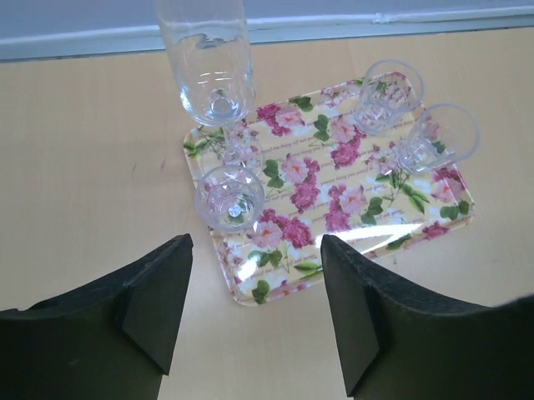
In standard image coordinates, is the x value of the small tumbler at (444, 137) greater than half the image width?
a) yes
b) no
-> a)
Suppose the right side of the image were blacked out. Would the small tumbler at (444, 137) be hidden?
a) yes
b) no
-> a)
